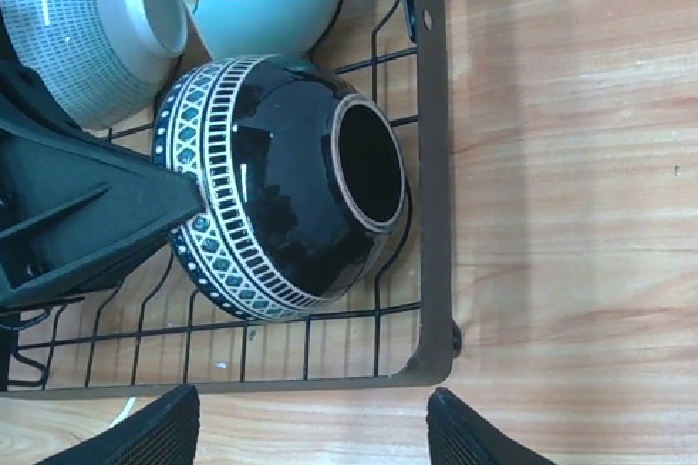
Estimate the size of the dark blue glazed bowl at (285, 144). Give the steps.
Actual span ≈ 9.7 cm
Opposite edges: (255, 57), (311, 311)
Span in pixels = √((311 − 255)² + (311 − 57)²) = 260 px
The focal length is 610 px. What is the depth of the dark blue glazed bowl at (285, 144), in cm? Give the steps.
Depth = focal length × actual span ÷ span in pixels = 610 × 9.7 ÷ 260 = 22.8 cm
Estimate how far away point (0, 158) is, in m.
0.231
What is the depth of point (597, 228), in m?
0.268
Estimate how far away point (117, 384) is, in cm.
37.2
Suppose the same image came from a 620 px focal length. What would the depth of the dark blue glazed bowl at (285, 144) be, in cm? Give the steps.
Depth = focal length × actual span ÷ span in pixels = 620 × 9.7 ÷ 260 = 23.1 cm
